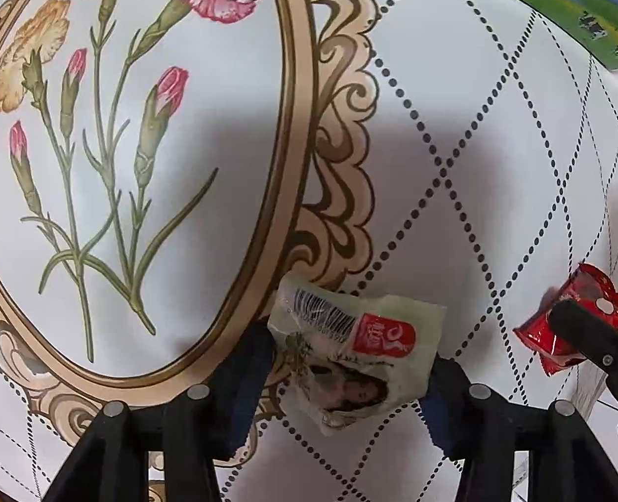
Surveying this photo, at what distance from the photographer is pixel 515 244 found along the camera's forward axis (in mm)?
133

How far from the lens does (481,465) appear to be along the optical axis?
42 mm

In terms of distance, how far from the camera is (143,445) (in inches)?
2.37

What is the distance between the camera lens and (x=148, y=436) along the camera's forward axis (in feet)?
0.198

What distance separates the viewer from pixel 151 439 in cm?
6.1

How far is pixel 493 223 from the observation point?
0.422ft

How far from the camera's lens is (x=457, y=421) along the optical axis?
0.063 meters

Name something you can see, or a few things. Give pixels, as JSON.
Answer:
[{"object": "pale packet", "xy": [359, 353]}, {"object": "white diamond-dotted cloth", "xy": [483, 155]}]
